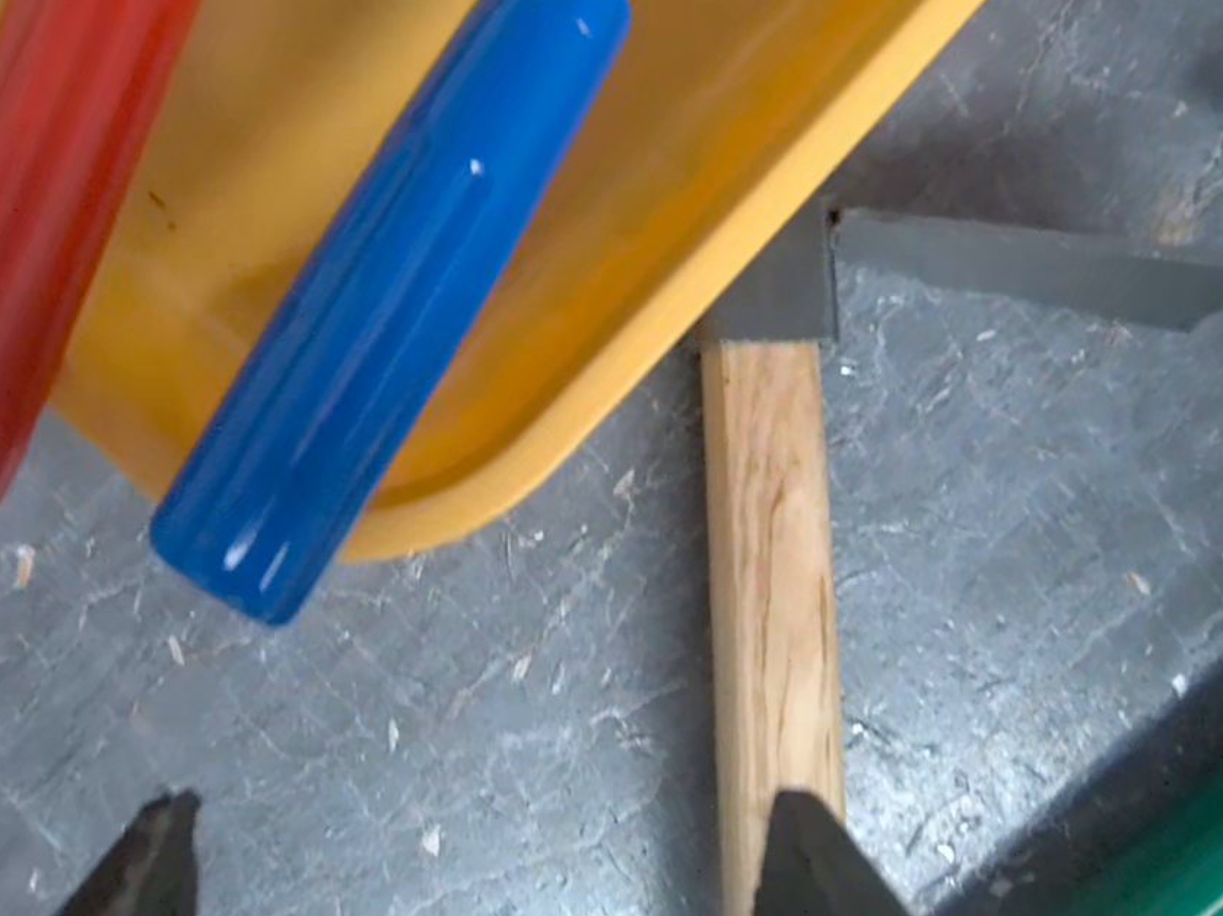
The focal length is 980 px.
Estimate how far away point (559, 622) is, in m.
0.23
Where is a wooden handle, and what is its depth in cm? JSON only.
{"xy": [768, 461], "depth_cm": 20.4}
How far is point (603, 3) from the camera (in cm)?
16.3
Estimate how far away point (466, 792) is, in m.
0.23
